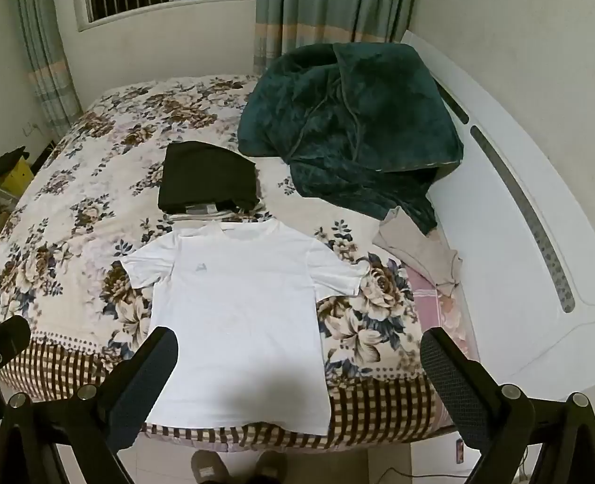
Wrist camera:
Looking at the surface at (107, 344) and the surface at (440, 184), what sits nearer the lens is the surface at (107, 344).
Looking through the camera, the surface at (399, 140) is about 89.4 cm away.
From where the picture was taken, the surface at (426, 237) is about 91.1 cm away.
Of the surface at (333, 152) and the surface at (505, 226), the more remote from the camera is the surface at (333, 152).
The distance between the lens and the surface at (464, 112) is 84.3 cm.
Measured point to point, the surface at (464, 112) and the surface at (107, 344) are 134.9 cm apart.
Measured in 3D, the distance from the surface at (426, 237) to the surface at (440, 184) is 23.1 cm.
